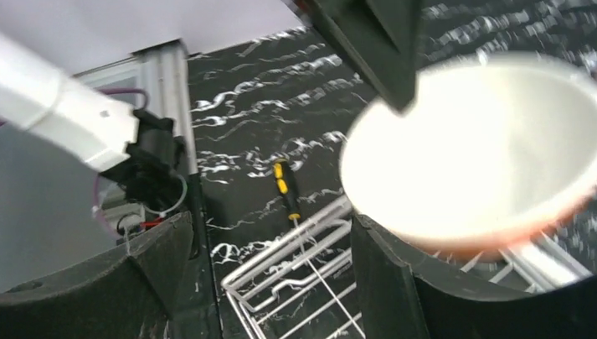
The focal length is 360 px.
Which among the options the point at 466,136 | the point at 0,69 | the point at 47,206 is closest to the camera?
the point at 466,136

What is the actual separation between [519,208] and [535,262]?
274 millimetres

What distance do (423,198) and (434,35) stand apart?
49.9 centimetres

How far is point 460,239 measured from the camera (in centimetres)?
14.6

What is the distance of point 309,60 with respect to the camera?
24.29 inches

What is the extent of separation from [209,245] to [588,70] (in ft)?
1.970

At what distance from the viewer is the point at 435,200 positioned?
7.91 inches

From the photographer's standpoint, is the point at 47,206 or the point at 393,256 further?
the point at 47,206

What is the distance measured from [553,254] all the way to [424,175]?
0.314 m

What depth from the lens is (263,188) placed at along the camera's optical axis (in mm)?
504

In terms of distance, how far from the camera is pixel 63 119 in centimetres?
32.4

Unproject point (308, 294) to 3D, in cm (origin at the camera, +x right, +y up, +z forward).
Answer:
(1.2, -14.8, 42.6)

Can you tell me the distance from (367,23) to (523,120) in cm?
9.6

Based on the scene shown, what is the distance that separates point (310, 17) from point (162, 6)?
512 mm

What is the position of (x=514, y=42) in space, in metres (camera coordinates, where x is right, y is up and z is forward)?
(0.343, 0.202, 0.588)

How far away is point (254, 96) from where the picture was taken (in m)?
0.590

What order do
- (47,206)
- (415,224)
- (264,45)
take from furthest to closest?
(264,45)
(47,206)
(415,224)

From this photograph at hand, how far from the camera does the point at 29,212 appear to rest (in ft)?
1.735

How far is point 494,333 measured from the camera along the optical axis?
0.052 metres

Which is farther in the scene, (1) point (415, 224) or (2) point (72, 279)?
(1) point (415, 224)

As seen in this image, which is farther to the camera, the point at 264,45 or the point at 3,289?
the point at 264,45

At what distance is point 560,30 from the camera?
59.0 centimetres

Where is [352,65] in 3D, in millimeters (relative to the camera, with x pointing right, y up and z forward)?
(30, 59, 209)
